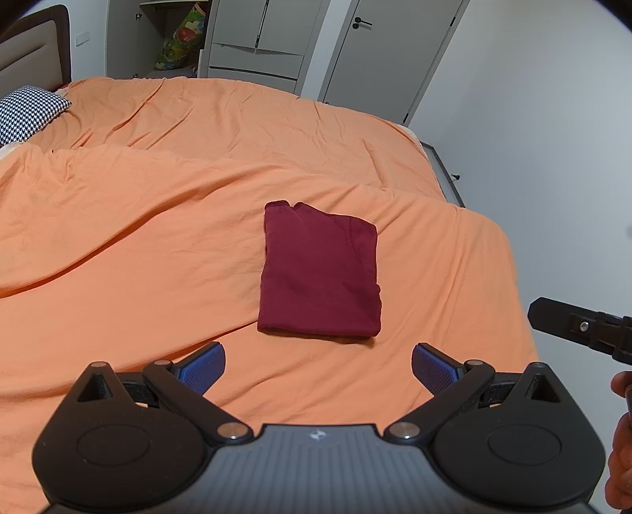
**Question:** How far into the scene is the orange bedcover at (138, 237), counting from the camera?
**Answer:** Approx. 44.6 centimetres

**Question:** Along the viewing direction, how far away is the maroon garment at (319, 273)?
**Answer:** Approx. 49.5 centimetres

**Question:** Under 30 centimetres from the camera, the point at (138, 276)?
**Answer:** No

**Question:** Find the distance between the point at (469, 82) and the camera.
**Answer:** Approx. 197.9 centimetres

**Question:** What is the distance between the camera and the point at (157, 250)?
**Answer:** Approx. 44.5 centimetres

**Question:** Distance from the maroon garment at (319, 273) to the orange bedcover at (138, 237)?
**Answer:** Approx. 33.1 centimetres

